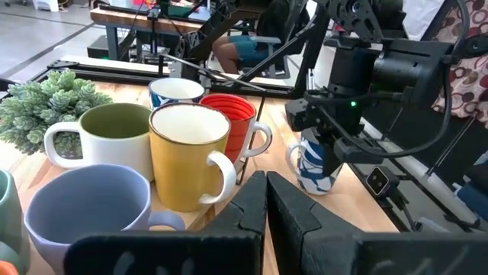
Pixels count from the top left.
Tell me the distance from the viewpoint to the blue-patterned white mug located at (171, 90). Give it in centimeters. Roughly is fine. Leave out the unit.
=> 39
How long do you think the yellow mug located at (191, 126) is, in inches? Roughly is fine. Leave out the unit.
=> 5
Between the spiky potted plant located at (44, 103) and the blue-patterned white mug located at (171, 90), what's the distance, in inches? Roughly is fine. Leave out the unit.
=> 7
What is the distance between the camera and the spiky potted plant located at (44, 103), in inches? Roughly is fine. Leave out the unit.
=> 14
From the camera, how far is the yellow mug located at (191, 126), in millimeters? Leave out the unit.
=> 308
